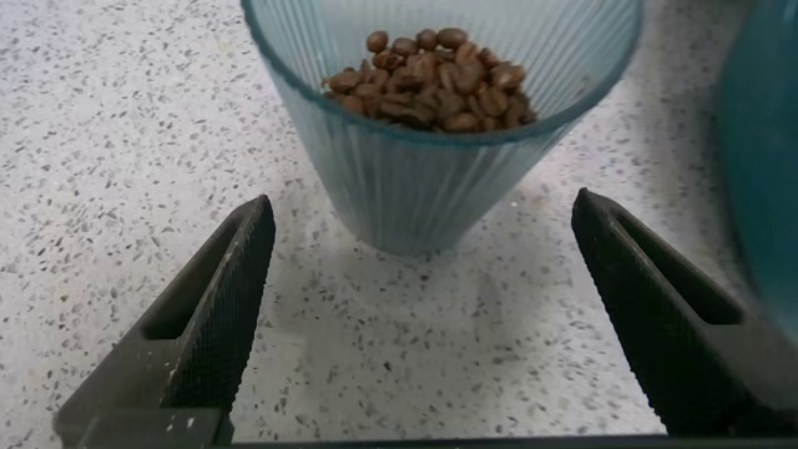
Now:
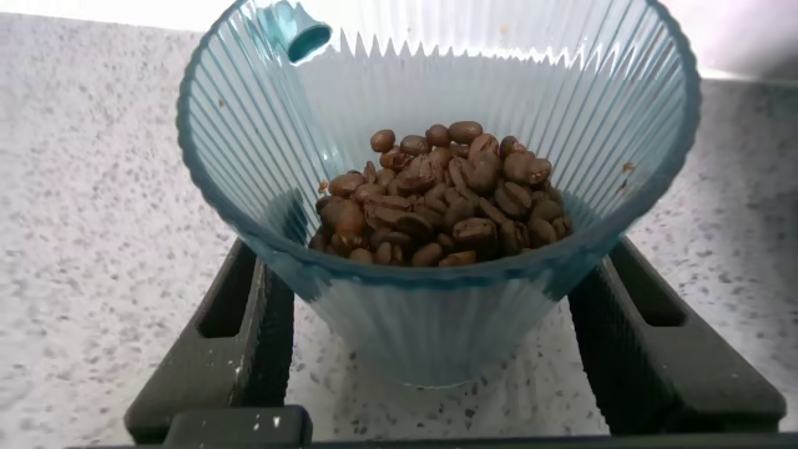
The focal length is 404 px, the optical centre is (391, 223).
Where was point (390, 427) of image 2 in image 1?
[355, 293]
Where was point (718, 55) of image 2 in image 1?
out of view
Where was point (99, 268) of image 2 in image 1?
[24, 159]
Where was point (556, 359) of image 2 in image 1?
[498, 231]
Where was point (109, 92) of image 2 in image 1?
out of view
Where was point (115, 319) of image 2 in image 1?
[57, 212]
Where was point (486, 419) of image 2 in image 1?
[438, 282]
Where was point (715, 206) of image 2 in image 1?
[635, 99]
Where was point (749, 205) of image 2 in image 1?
[662, 99]
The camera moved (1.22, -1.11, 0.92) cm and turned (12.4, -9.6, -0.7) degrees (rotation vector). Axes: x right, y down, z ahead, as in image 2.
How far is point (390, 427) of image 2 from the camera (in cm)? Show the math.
Same point in image 1: (355, 293)
Lens distortion: small
Corrected for the turn = (355, 293) rotated by (-12.4, 9.6, 0.7) degrees = (422, 388)
Shift in y = 388 - 427 = -39 px
Pixels from centre = 388 - 223 = 165 px
Depth = (focal length * move down - pixels from centre * move ahead) / shift = (404 * (-1.11) - 165 * 0.92) / (-39) = (-448.44 - 151.8) / (-39) = -600.24 / (-39) = 15.4 cm
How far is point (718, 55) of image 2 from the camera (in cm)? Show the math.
Same point in image 1: out of view, so can't triangulate
Depth: about 21.9 cm
